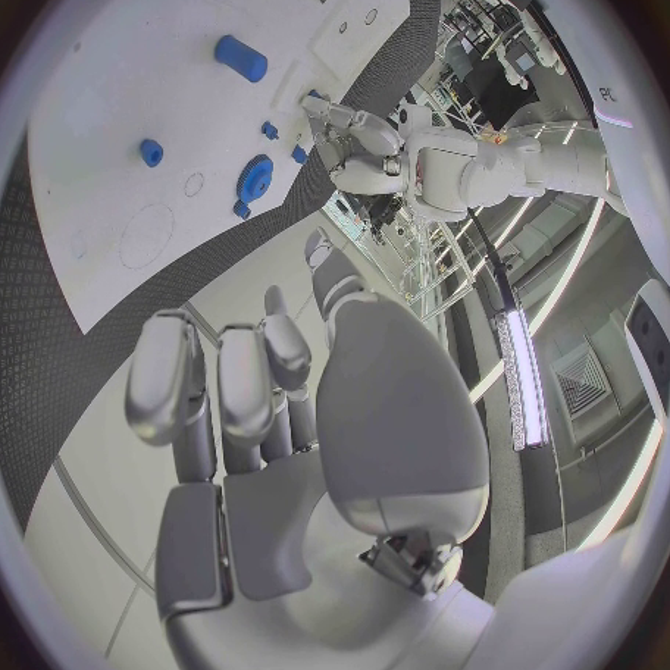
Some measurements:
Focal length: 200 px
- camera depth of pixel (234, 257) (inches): 15.2
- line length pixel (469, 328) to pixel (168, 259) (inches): 134.1
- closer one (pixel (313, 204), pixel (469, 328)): pixel (313, 204)
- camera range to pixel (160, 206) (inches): 5.0
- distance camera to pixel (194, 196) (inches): 6.4
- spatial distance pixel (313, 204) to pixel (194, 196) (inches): 21.7
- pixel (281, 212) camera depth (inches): 17.6
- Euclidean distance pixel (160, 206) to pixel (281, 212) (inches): 13.9
